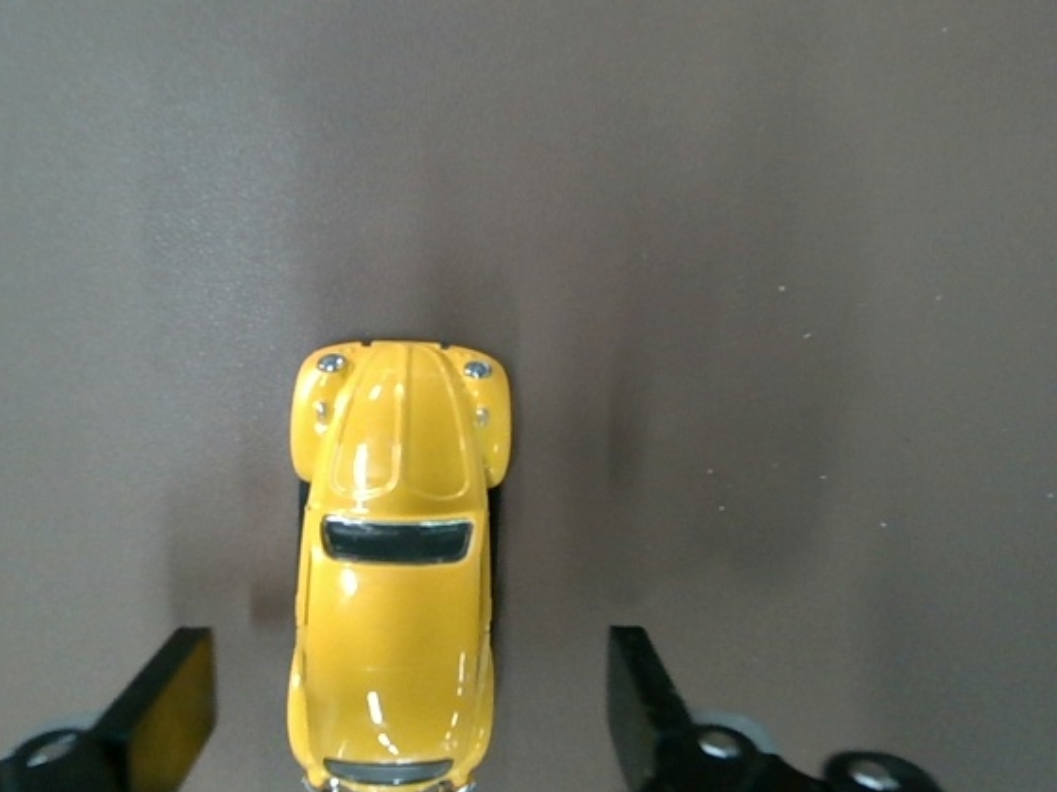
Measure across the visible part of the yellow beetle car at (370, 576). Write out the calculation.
Real size ≈ 3.9 cm
Opposite edges: (299, 575), (490, 578)
Size in pixels = √((490 - 299)² + (578 - 575)²) = 191 px
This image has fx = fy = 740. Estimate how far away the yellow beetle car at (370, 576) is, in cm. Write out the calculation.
Distance from the camera = focal length · real size / size in pixels = 740 · 3.9 / 191 = 15.1 cm
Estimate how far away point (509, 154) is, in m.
0.171
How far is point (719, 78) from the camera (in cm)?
17.2
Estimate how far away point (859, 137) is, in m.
0.175
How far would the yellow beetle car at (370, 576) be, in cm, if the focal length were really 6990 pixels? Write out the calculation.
Distance from the camera = focal length · real size / size in pixels = 6990 · 3.9 / 191 = 142.7 cm
